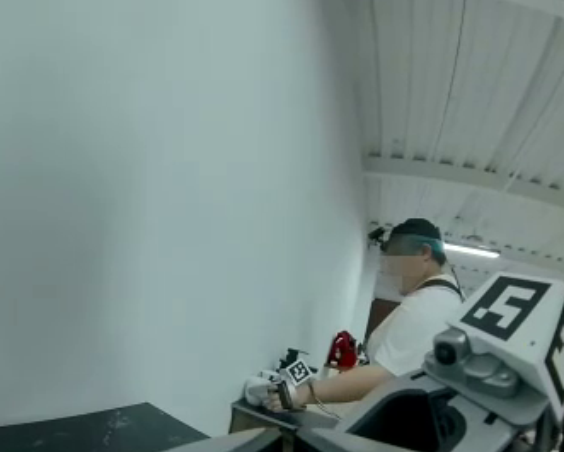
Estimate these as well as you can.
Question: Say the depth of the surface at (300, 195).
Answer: Roughly 112.5 cm

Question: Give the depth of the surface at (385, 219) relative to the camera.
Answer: Roughly 420.9 cm

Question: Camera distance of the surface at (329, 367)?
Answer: Roughly 225.6 cm

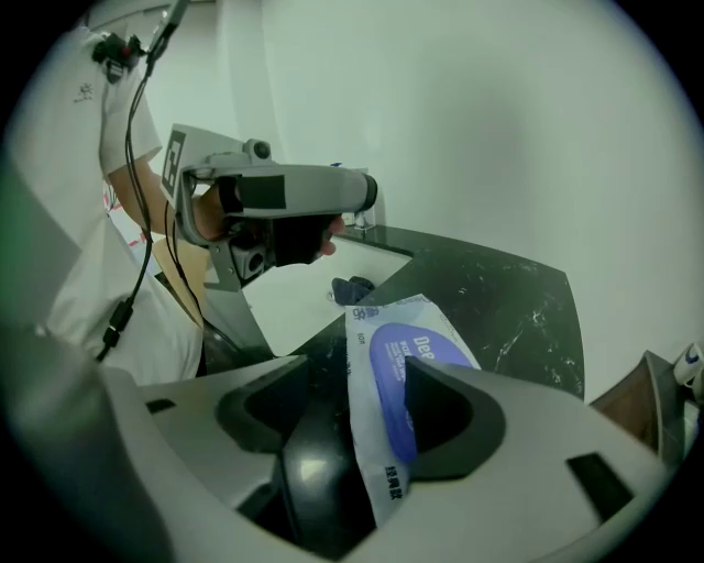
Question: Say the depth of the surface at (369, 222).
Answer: Roughly 49.9 cm

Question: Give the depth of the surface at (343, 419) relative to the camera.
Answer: Roughly 11.6 cm

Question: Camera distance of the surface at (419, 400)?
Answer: Roughly 7.1 cm

